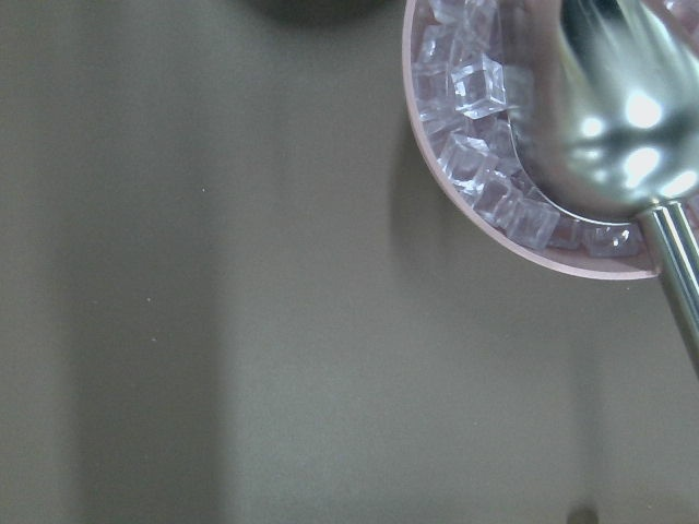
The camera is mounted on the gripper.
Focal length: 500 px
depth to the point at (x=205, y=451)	12.5in
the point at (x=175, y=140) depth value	12.1in
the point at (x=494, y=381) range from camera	12.9in
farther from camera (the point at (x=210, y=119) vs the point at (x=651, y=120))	the point at (x=210, y=119)
